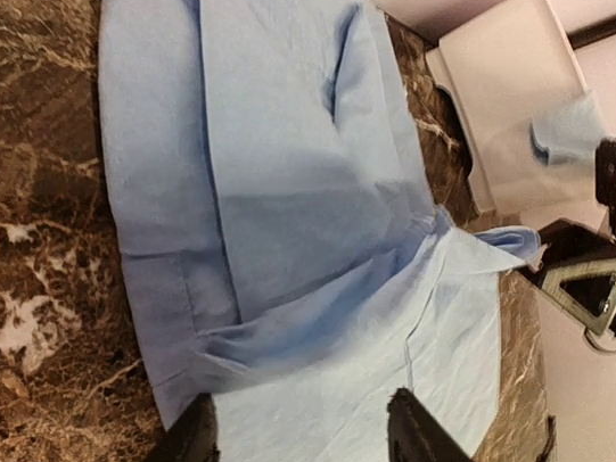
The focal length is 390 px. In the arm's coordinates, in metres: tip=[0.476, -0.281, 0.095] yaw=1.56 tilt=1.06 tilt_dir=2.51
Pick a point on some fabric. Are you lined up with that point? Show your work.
Fabric: at (567, 135)
Where the gripper would land if lowered straight down: (179, 386)
Offset right in the picture ≈ 0.303 m
Offset up in the picture ≈ 0.188 m
Picture right, in the arm's axes = (cos(yaw), sin(yaw)) = (cos(1.56), sin(1.56)) = (0.011, 1.000)
Picture up, in the arm's axes = (-sin(yaw), cos(yaw)) = (-1.000, 0.011)
Move = offset right × picture right + offset up × picture up = 0.303 × (0.011, 1.000) + 0.188 × (-1.000, 0.011) = (-0.185, 0.305) m
Target = tip + move = (0.476, -0.281) + (-0.185, 0.305) = (0.291, 0.024) m
Distance to move = √((-0.185)² + 0.305²) = 0.357 m
Lined up (within 0.02 m)? 0.357 ≥ 0.02, so no
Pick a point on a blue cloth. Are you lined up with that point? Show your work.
Blue cloth: at (276, 213)
Where the gripper would land if lowered straight down: (179, 386)
Offset right in the picture ≈ 0.035 m
Offset up in the picture ≈ 0.076 m
Picture right, in the arm's axes = (cos(yaw), sin(yaw)) = (cos(1.56), sin(1.56)) = (0.011, 1.000)
Picture up, in the arm's axes = (-sin(yaw), cos(yaw)) = (-1.000, 0.011)
Move = offset right × picture right + offset up × picture up = 0.035 × (0.011, 1.000) + 0.076 × (-1.000, 0.011) = (-0.076, 0.036) m
Target = tip + move = (0.476, -0.281) + (-0.076, 0.036) = (0.400, -0.245) m
Distance to move = √((-0.076)² + 0.036²) = 0.084 m
Lined up (within 0.02 m)? 0.084 ≥ 0.02, so no
